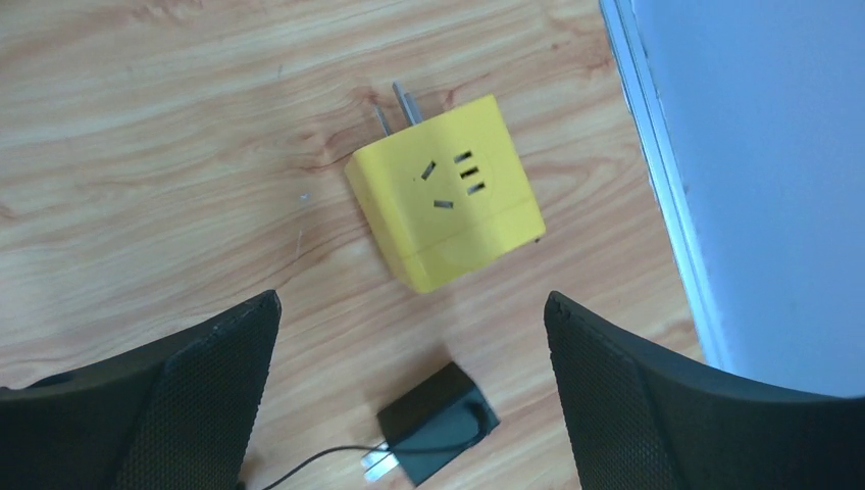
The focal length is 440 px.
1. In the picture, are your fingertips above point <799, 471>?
yes
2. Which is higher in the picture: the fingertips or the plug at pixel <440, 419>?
the fingertips
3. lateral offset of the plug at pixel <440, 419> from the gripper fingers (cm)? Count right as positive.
1.1
